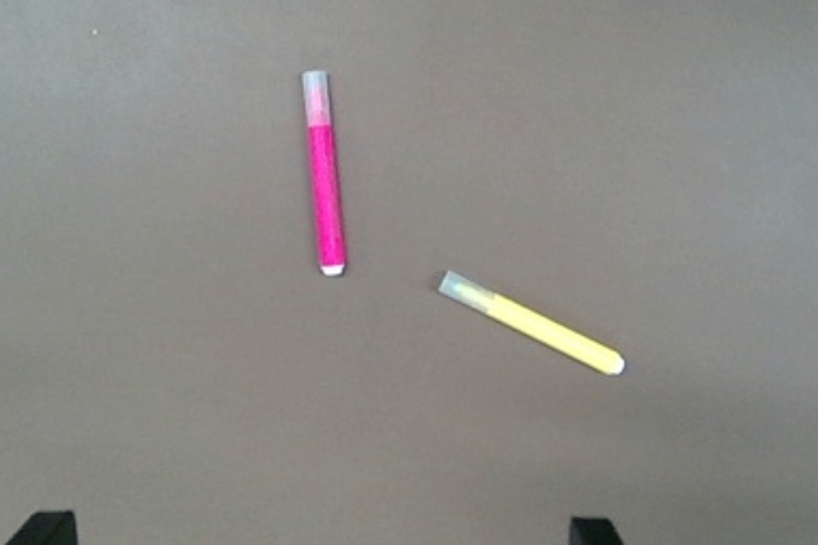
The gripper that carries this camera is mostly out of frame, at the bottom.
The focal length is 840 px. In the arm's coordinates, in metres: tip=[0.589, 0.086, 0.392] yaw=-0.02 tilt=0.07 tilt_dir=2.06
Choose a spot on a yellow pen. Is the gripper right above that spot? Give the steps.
Yellow pen: at (530, 326)
Going straight down, the gripper lands at: (387, 290)
Offset right in the picture: about 0.095 m
Offset up in the picture: about -0.024 m
Picture right, in the arm's axes = (cos(yaw), sin(yaw)) = (cos(-0.02), sin(-0.02)) = (1.000, -0.020)
Picture up, in the arm's axes = (-sin(yaw), cos(yaw)) = (0.020, 1.000)
Move = offset right * picture right + offset up * picture up = 0.095 * (1.000, -0.020) + (-0.024) * (0.020, 1.000) = (0.095, -0.026) m
Target = tip + move = (0.589, 0.086) + (0.095, -0.026) = (0.684, 0.060) m
Length of the move = sqrt(0.095^2 + (-0.026)^2) = 0.098 m
Lined up (within 0.02 m)? 0.098 >= 0.02, so no
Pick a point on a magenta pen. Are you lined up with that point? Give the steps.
Magenta pen: at (323, 173)
Going straight down, the gripper lands at: (387, 290)
Offset right in the picture: about -0.040 m
Offset up in the picture: about 0.079 m
Picture right, in the arm's axes = (cos(yaw), sin(yaw)) = (cos(-0.02), sin(-0.02)) = (1.000, -0.020)
Picture up, in the arm's axes = (-sin(yaw), cos(yaw)) = (0.020, 1.000)
Move = offset right * picture right + offset up * picture up = -0.040 * (1.000, -0.020) + 0.079 * (0.020, 1.000) = (-0.038, 0.080) m
Target = tip + move = (0.589, 0.086) + (-0.038, 0.080) = (0.551, 0.166) m
Length of the move = sqrt((-0.038)^2 + 0.080^2) = 0.089 m
Lined up (within 0.02 m)? 0.089 >= 0.02, so no
